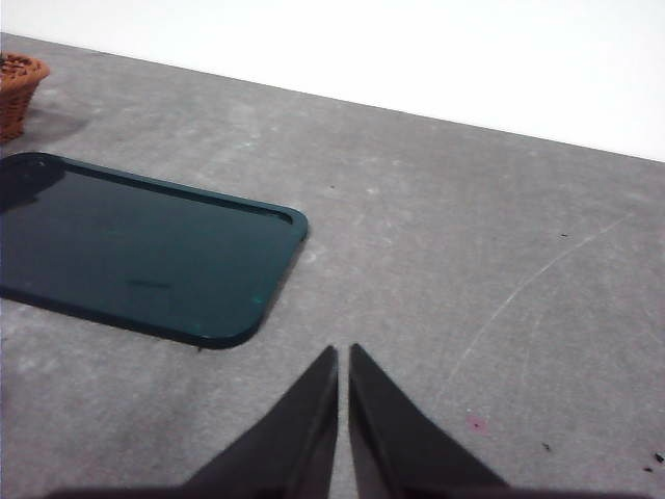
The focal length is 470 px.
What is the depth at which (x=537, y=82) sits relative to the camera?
639mm

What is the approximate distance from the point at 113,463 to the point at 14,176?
29.4 cm

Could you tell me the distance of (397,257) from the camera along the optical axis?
0.376m

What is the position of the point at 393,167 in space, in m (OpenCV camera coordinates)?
(0.059, -0.090, 0.524)

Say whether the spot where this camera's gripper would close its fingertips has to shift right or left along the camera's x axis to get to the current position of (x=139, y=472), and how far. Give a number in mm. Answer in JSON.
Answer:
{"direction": "left", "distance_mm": 89}

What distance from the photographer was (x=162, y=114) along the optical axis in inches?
21.86

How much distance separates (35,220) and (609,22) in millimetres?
664

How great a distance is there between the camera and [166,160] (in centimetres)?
46.0

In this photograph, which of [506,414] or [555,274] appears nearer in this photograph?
[506,414]

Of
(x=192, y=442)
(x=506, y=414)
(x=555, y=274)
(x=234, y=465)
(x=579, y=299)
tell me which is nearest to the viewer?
(x=234, y=465)

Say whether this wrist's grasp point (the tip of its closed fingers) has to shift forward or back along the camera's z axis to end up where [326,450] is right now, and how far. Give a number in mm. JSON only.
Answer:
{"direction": "back", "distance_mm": 25}

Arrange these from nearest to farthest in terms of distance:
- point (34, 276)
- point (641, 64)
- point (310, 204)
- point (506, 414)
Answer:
point (506, 414) < point (34, 276) < point (310, 204) < point (641, 64)

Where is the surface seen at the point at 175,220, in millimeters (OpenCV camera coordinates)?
(-130, -21, 368)

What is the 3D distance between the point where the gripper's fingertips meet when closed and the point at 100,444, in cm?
15.5

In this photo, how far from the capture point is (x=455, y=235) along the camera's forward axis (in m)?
0.418

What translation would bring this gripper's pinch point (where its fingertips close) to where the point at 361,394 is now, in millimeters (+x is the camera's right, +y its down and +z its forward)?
(3, 0, -29)

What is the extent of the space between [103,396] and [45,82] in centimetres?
51.9

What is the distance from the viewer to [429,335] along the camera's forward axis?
0.306m

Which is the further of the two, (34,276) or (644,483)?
(34,276)

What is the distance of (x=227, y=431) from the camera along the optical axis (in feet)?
0.749

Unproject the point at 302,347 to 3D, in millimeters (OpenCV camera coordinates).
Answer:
(-23, 60, 281)

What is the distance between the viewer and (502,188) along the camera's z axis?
0.516 metres

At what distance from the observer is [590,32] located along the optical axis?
597 mm

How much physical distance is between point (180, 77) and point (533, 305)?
58.2 cm

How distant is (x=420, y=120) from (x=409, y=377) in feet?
1.597

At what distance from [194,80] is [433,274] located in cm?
50.0

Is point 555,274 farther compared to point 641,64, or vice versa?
point 641,64
